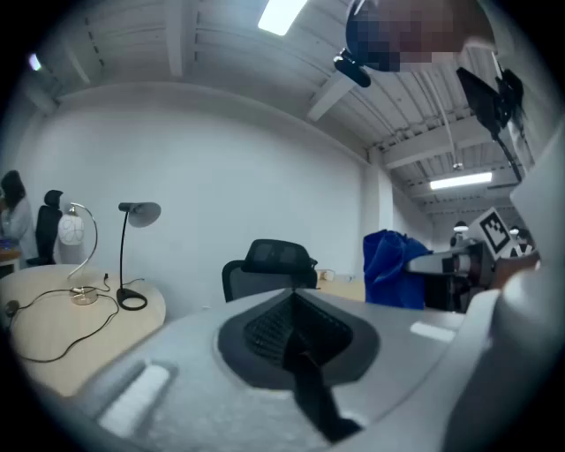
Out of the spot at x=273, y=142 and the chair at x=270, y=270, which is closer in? The chair at x=270, y=270.
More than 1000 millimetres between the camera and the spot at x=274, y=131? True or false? True.
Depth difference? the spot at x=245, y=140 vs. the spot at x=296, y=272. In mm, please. About 470 millimetres.
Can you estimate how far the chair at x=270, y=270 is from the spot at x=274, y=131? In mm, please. About 1372 millimetres.
